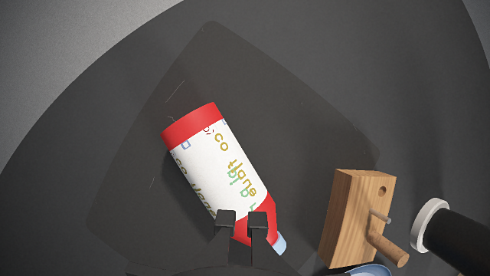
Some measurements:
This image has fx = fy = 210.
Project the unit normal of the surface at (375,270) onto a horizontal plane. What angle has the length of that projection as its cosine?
70°.
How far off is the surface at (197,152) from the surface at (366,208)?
6.7 inches.
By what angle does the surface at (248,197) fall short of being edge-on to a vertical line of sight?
64°.
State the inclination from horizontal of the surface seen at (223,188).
0°.
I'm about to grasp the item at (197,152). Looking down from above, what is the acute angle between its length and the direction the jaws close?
56°.
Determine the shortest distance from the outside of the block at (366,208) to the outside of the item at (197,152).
2.1 inches.
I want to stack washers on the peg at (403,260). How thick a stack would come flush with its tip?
2.1 inches.
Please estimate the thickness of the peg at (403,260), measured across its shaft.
0.6 inches.
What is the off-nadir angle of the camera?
6°.
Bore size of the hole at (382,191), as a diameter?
0.5 inches.
